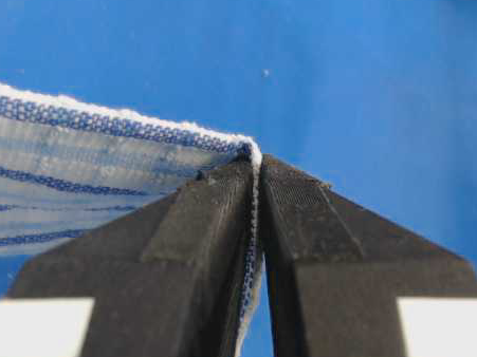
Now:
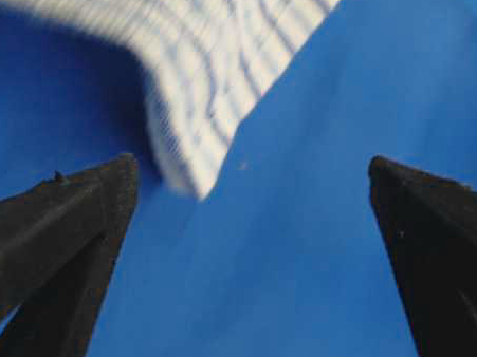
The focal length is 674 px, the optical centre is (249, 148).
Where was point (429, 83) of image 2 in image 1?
out of view
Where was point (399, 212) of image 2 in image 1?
on the gripper
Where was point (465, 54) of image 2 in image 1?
out of view
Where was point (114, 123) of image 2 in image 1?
out of view
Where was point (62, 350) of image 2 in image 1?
on the gripper
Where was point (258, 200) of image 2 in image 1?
out of view
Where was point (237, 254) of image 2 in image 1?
out of view
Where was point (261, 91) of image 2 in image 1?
out of view
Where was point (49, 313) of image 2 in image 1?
on the gripper
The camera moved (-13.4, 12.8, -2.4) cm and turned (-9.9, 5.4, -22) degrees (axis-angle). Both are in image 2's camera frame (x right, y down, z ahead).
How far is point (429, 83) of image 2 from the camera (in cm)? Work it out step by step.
Same point in image 1: out of view, so can't triangulate
Estimated depth ≈ 31.8 cm
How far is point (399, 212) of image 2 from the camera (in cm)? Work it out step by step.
Same point in image 1: it moves with the camera, so can't triangulate
Estimated depth ≈ 14.2 cm
